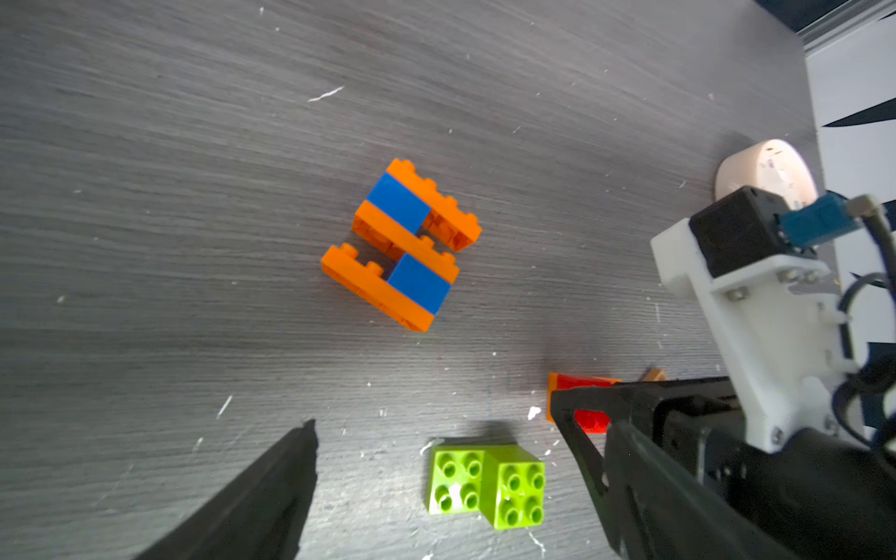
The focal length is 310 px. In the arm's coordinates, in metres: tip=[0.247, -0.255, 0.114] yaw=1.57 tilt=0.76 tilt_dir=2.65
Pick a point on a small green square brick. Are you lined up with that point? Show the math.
Small green square brick: pixel (455, 469)
Going straight down, the gripper lands at: (384, 393)
Error right in the picture ~ 0.040 m
Error up in the picture ~ -0.040 m
Picture right, in the arm's axes = (cos(yaw), sin(yaw)) = (cos(1.57), sin(1.57)) = (0.001, 1.000)
Picture up, in the arm's axes = (-sin(yaw), cos(yaw)) = (-1.000, 0.001)
Move = error right * picture right + error up * picture up = 0.040 * (0.001, 1.000) + (-0.040) * (-1.000, 0.001) = (0.040, 0.040) m
New position = tip + move = (0.247, -0.255) + (0.040, 0.040) = (0.287, -0.215) m
Distance to move = sqrt(0.040**2 + 0.040**2) = 0.057 m
Lined up (within 0.02 m)? 0.057 >= 0.02, so no
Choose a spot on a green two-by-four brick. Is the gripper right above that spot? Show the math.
Green two-by-four brick: pixel (490, 479)
Going straight down, the gripper lands at: (384, 393)
Error right in the picture ~ 0.059 m
Error up in the picture ~ -0.046 m
Picture right, in the arm's axes = (cos(yaw), sin(yaw)) = (cos(1.57), sin(1.57)) = (0.001, 1.000)
Picture up, in the arm's axes = (-sin(yaw), cos(yaw)) = (-1.000, 0.001)
Move = error right * picture right + error up * picture up = 0.059 * (0.001, 1.000) + (-0.046) * (-1.000, 0.001) = (0.046, 0.059) m
New position = tip + move = (0.247, -0.255) + (0.046, 0.059) = (0.293, -0.196) m
Distance to move = sqrt(0.046**2 + 0.059**2) = 0.075 m
Lined up (within 0.02 m)? 0.075 >= 0.02, so no
